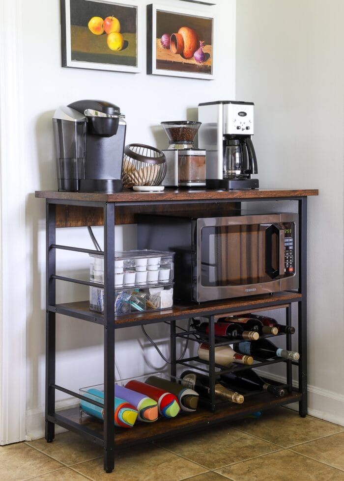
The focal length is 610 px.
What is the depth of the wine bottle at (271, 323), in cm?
258.8
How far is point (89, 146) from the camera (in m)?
2.270
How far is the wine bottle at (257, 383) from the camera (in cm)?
266.6
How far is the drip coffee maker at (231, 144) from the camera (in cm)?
265.0
